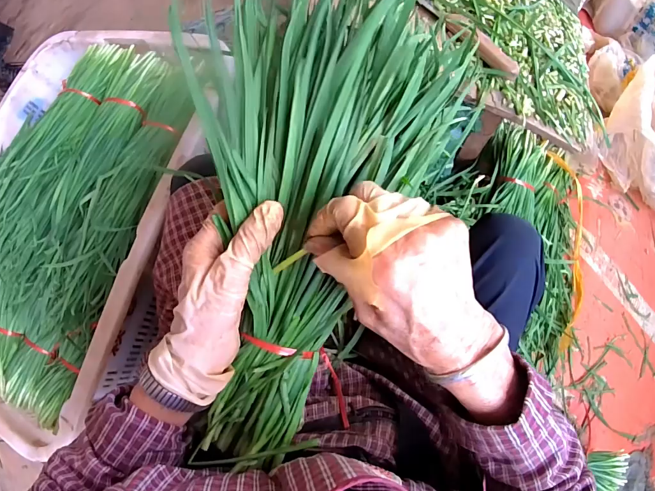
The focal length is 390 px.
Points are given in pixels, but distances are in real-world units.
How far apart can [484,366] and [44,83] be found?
34.81 inches

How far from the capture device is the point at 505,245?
1.353 ft

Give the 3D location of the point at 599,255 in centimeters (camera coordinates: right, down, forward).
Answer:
(66.3, 0.7, 77.4)

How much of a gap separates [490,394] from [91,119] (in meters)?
0.659

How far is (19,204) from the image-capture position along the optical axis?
45.9 cm

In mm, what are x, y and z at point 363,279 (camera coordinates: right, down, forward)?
(19, 18, 205)

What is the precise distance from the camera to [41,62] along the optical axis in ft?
1.886

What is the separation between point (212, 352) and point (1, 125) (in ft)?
2.233

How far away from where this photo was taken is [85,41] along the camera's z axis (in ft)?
1.823

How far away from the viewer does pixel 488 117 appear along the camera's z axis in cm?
62.3

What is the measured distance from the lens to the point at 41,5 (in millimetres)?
1143

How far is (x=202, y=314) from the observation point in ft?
0.802

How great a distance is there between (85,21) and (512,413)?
1.592 meters

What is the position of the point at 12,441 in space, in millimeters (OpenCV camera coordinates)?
(-418, 270, 357)

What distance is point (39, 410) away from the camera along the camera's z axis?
41.9 cm

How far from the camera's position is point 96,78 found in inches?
21.61

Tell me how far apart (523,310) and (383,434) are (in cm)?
21.3
